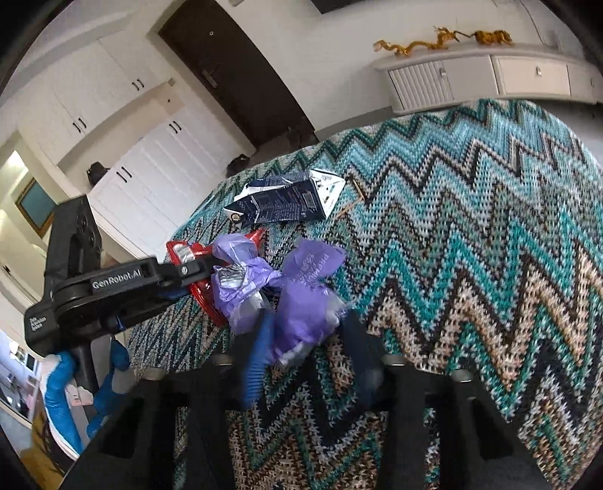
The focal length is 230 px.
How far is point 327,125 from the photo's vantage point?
1.45 meters

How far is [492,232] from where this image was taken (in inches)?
4.19

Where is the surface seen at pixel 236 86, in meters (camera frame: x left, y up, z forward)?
(0.699, 1.715, 1.799)

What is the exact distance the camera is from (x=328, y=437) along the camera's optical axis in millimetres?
92

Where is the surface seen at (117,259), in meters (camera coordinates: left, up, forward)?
(2.003, -0.033, 1.864)

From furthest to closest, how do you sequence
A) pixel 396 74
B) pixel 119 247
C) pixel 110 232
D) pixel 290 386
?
pixel 119 247, pixel 110 232, pixel 396 74, pixel 290 386

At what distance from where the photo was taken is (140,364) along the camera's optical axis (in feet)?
0.73

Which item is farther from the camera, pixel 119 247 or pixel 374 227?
pixel 119 247

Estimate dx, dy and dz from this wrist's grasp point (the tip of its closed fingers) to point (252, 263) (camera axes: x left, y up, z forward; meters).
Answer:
(0.037, 0.032, 0.025)

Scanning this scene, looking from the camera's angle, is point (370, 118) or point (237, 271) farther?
point (370, 118)

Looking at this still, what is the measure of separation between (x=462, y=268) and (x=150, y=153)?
2168 mm

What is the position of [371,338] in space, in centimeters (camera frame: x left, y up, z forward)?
(-2.8, -3.4, 9.1)

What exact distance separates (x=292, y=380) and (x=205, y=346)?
9.7cm

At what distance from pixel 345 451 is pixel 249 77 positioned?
8.164 ft

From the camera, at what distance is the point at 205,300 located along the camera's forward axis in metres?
0.17

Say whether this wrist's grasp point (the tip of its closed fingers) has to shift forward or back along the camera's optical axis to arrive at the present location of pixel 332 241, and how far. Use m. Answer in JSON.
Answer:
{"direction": "forward", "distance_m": 0.046}

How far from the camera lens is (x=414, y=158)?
0.18 m

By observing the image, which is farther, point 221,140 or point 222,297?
point 221,140

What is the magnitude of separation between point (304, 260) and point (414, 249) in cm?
6.9

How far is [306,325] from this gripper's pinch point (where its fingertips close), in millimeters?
17

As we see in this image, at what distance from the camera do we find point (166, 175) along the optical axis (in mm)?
1654

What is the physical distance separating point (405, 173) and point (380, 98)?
4.567 feet

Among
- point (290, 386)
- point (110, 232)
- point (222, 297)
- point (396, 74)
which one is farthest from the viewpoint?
point (110, 232)

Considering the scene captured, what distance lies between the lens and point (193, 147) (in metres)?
1.88

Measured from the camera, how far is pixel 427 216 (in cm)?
14.1

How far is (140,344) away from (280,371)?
251 mm

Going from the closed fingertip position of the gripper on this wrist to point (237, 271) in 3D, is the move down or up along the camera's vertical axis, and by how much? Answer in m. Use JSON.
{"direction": "up", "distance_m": 0.027}
